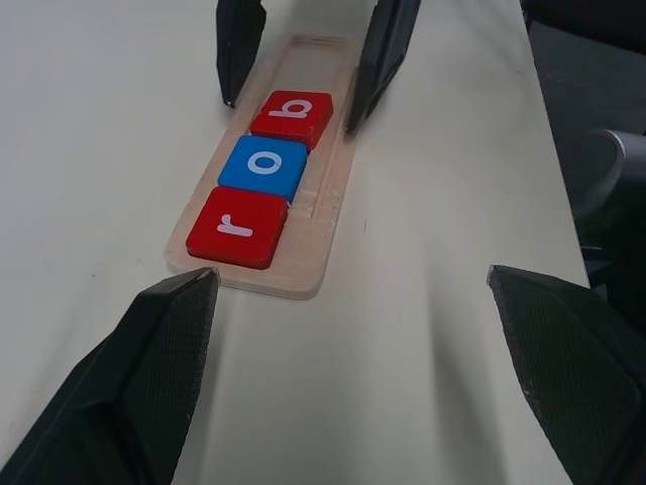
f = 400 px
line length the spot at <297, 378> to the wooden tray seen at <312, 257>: 38mm
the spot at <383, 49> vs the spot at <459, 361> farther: the spot at <383, 49>
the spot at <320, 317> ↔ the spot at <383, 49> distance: 103mm
